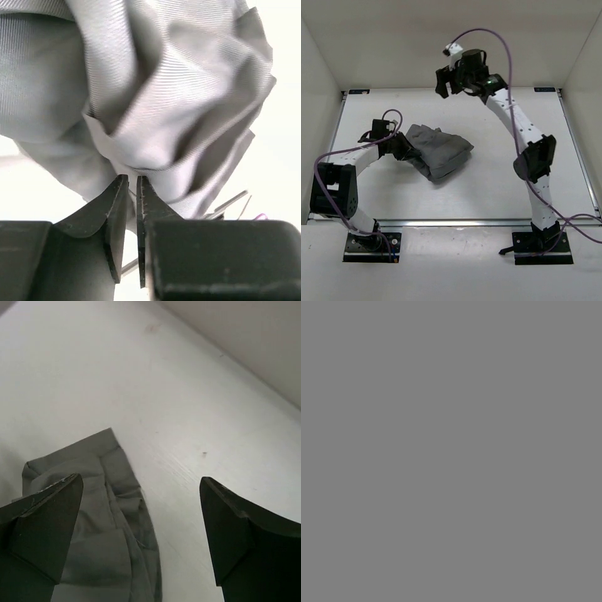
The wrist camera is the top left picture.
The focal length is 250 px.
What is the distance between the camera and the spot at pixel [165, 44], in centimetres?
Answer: 11.3 centimetres
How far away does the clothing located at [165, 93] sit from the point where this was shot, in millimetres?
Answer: 122 millimetres
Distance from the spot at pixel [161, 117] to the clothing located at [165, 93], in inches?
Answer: 0.5 inches
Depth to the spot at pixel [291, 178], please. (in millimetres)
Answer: 750 millimetres
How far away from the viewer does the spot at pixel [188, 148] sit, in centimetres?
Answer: 15.7 centimetres
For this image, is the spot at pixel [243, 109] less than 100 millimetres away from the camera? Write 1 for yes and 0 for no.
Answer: 0
